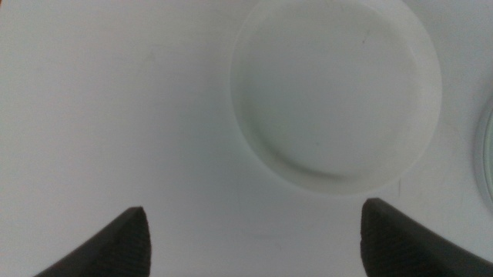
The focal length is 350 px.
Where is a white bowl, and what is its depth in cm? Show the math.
Position in the image: (337, 92)
Endpoints: (231, 97), (441, 97)
Size in the image = 441 - 231 = 210 px
Physical size ≈ 19.0 cm
Distance from the camera = focal length · physical size / size in the image = 350 · 19.0 / 210 = 31.7 cm
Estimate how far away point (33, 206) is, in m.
0.264
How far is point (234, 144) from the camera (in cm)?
28.9
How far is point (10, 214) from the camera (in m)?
0.261
